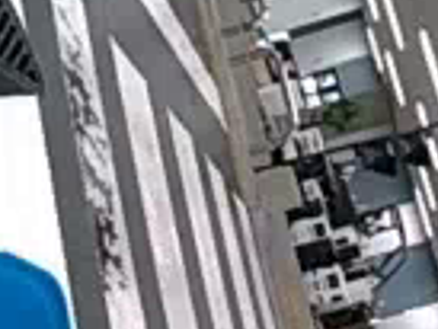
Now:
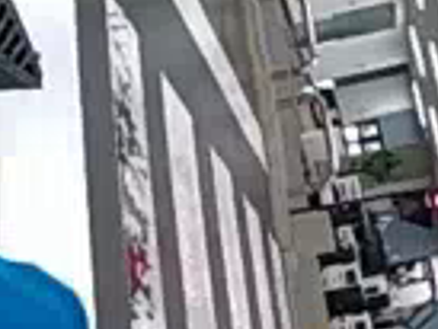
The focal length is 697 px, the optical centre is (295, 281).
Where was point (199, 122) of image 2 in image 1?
[154, 86]
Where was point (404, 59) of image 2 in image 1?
[357, 5]
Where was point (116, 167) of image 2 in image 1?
[74, 138]
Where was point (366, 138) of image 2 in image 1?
[324, 89]
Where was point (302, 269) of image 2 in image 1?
[270, 227]
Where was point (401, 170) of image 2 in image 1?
[360, 119]
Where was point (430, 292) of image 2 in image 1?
[399, 239]
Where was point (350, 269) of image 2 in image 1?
[318, 223]
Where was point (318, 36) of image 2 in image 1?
out of view
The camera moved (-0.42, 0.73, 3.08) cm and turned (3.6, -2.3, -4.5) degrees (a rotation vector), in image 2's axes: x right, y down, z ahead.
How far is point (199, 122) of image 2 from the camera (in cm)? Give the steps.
In image 1: (154, 86)
Lens distortion: small
Without the rotation = (154, 86) rotated by (-3.6, 2.3, 4.5) degrees = (198, 125)
Parallax in y = 125 - 122 = 3 px, too small to triangulate
Depth: about 462.9 cm
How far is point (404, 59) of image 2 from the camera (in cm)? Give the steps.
In image 1: (357, 5)
Lens distortion: small
Without the rotation = (357, 5) rotated by (-3.6, 2.3, 4.5) degrees = (403, 60)
Parallax in x = 403 - 404 = -1 px, too small to triangulate
Depth: about 740.9 cm
